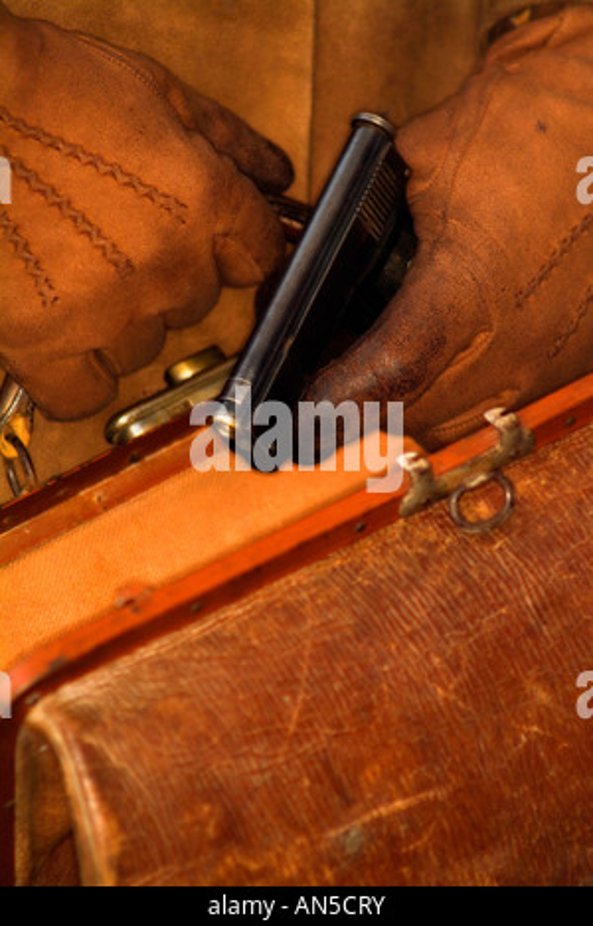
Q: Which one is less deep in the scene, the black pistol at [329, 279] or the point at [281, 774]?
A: That would be the point at [281, 774].
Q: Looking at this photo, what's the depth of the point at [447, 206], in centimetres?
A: I'd estimate 58.6 cm.
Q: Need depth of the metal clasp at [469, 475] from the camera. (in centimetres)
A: Roughly 52.9 cm from the viewpoint.
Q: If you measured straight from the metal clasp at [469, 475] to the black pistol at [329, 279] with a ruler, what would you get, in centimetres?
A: Just about 11.1 cm.
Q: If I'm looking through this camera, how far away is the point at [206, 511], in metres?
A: The point at [206, 511] sits about 0.544 m away.
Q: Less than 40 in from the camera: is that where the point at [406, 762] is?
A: Yes
